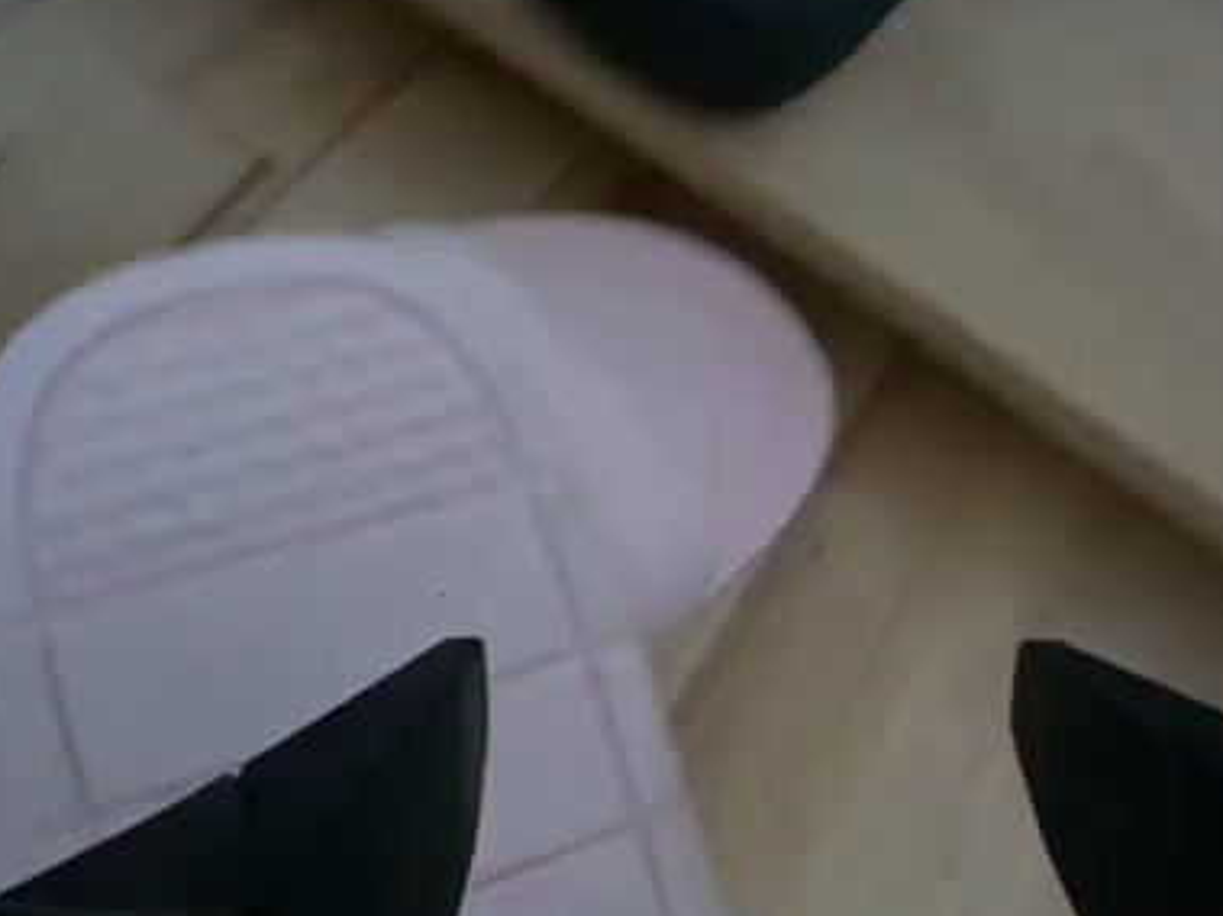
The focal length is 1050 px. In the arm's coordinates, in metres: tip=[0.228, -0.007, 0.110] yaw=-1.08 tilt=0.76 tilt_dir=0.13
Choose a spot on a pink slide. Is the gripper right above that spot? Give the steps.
Pink slide: pixel (346, 446)
Spot straight below the gripper: (630, 752)
Gap right in the picture ≈ -0.043 m
Gap up in the picture ≈ 0.038 m
Picture right, in the arm's axes = (cos(yaw), sin(yaw)) = (cos(-1.08), sin(-1.08)) = (0.471, -0.882)
Picture up, in the arm's axes = (-sin(yaw), cos(yaw)) = (0.882, 0.471)
Move = gap right * picture right + gap up * picture up = -0.043 * (0.471, -0.882) + 0.038 * (0.882, 0.471) = (0.013, 0.056) m
Goal = tip + move = (0.228, -0.007) + (0.013, 0.056) = (0.241, 0.049) m
Length of the move = sqrt(0.013^2 + 0.056^2) = 0.057 m
Lined up (within 0.02 m)? 0.057 >= 0.02, so no
